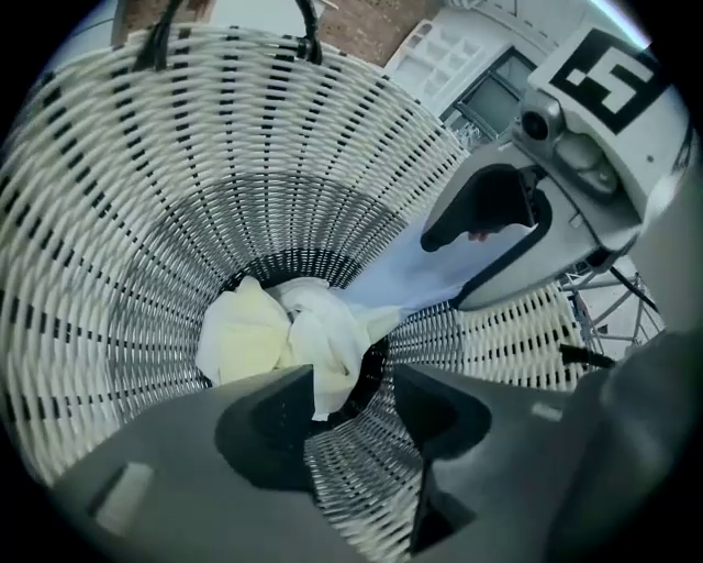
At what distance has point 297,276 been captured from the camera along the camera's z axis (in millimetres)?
335

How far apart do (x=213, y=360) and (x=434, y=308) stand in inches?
11.72

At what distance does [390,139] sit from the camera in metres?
0.150

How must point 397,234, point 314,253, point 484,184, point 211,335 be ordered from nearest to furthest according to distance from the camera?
point 484,184 → point 211,335 → point 397,234 → point 314,253

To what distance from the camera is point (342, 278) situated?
378mm

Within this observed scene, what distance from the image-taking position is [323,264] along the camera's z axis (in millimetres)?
344

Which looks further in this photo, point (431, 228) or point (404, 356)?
point (404, 356)

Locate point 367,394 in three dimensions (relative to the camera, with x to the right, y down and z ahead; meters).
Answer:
(0.026, 0.205, 0.275)

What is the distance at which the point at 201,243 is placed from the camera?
141mm

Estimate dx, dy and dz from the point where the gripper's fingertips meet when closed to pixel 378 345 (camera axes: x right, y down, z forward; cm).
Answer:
(4.1, 6.7, 20.2)

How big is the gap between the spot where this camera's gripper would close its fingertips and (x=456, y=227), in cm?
12.7

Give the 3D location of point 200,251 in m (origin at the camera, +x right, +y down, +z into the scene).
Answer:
(-0.170, -0.037, 0.144)

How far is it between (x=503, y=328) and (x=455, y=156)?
21.9 centimetres

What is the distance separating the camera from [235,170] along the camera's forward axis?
0.401 ft

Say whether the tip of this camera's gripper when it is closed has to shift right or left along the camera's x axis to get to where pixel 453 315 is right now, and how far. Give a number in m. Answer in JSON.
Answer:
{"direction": "right", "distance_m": 0.135}

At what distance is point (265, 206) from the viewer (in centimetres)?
18.5

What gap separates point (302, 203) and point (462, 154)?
22.5 cm

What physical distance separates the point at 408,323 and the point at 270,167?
1.009 ft

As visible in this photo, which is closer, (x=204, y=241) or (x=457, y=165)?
(x=204, y=241)

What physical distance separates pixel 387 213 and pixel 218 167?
8.89 inches

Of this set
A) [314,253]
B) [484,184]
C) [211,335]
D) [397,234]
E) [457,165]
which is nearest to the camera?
[484,184]

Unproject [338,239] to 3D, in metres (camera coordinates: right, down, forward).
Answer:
(-0.026, -0.083, 0.295)

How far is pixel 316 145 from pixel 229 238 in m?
0.153

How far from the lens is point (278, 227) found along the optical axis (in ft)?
0.743

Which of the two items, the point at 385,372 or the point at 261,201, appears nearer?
the point at 261,201

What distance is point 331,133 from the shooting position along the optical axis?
0.136 meters

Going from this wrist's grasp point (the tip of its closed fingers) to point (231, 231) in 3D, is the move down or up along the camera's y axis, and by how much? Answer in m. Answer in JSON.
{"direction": "up", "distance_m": 0.120}
